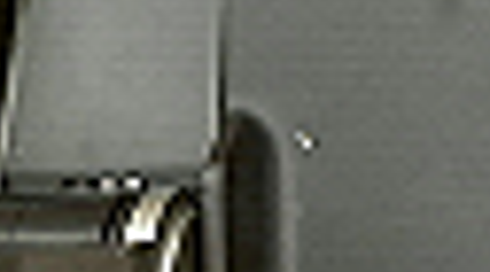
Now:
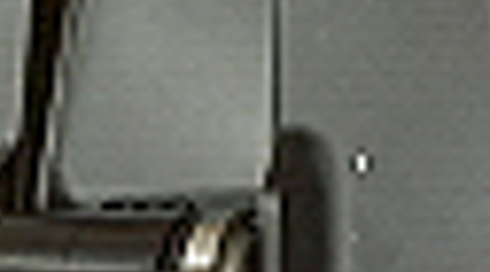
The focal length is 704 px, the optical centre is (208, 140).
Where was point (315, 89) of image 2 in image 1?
[259, 68]
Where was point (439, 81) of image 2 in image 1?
[379, 59]
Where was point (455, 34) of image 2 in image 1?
[394, 14]
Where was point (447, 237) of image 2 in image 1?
[386, 209]
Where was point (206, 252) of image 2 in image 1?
[149, 224]
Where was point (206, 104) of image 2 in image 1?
[156, 86]
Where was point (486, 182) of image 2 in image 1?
[423, 156]
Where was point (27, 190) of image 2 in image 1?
out of view
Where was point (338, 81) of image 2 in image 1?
[282, 60]
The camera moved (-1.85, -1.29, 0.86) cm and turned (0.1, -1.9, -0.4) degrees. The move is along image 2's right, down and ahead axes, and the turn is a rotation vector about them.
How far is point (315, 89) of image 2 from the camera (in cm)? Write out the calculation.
Match in image 1: (259, 68)
Lens distortion: small
Without the rotation = (259, 68) rotated by (-0.1, 1.9, 0.4) degrees = (283, 69)
Disparity in x = 283 - 315 = -32 px
Pixels from centre = 283 - 208 = 75 px
Depth = (focal length × move right - pixels from centre × move ahead) / disparity = (704 × (-1.85) - 75 × 0.86) / (-32) = (-1302.4 - 64.5) / (-32) = -1366.9 / (-32) = 42.7 cm
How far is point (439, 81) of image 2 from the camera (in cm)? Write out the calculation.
Match in image 1: (379, 59)
Lens distortion: small
Without the rotation = (379, 59) rotated by (-0.1, 1.9, 0.4) degrees = (404, 61)
Disparity in x = 404 - 439 = -35 px
Pixels from centre = 404 - 208 = 196 px
Depth = (focal length × move right - pixels from centre × move ahead) / disparity = (704 × (-1.85) - 196 × 0.86) / (-35) = (-1302.4 - 168.56) / (-35) = -1470.96 / (-35) = 42.0 cm
